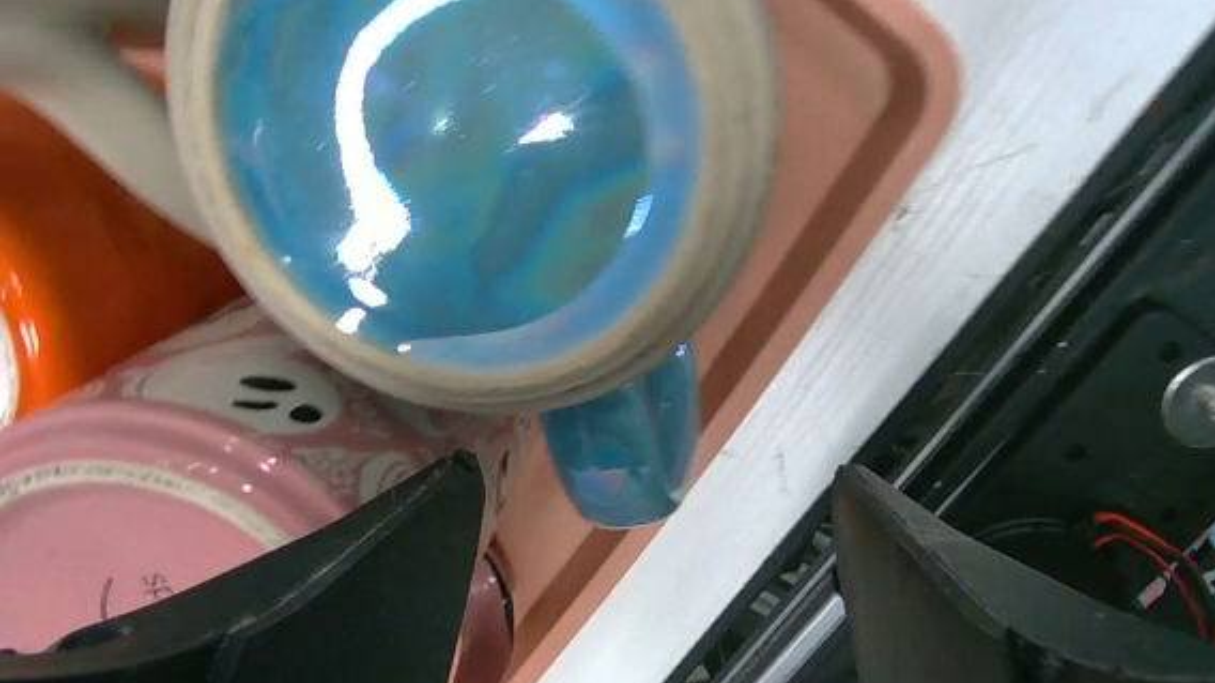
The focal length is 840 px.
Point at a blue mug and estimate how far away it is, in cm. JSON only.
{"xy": [473, 90], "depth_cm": 10.6}
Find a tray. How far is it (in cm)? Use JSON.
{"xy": [871, 80], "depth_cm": 21.1}
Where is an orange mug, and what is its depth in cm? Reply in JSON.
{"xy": [101, 279], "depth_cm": 16.9}
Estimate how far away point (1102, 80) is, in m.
0.223
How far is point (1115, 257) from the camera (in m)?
0.244
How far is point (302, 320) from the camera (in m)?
0.121
